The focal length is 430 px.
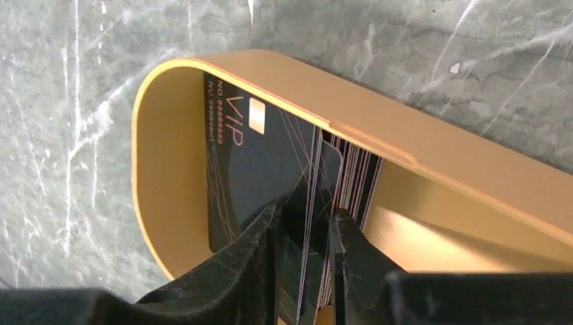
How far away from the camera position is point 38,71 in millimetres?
297

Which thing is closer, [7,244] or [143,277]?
[143,277]

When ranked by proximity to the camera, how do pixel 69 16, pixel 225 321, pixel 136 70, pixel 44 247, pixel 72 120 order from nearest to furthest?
pixel 225 321, pixel 136 70, pixel 69 16, pixel 72 120, pixel 44 247

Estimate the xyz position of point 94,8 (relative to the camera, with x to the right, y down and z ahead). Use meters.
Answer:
(-0.101, -0.081, 0.237)

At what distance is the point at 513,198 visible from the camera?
0.094 m

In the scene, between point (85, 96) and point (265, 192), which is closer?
point (265, 192)

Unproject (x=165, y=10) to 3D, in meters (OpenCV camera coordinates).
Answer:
(-0.055, -0.070, 0.203)

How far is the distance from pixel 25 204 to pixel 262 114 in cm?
32.8

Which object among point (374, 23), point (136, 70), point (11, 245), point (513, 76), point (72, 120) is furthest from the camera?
point (11, 245)

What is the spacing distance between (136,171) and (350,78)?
0.092 m

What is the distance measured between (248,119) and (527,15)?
93 millimetres

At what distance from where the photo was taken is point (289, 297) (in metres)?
0.168

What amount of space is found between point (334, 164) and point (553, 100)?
0.067m

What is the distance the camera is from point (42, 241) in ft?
1.300

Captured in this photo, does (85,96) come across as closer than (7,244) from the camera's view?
Yes

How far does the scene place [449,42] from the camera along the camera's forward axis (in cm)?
12.9

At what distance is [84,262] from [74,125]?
0.123m

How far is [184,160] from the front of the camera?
0.597ft

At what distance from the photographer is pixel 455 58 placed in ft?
0.424

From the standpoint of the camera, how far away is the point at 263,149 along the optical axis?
0.154 meters

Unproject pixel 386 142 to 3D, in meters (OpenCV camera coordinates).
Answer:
(0.025, -0.005, 0.106)

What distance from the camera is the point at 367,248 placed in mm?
103

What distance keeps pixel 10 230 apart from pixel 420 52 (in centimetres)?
44.3
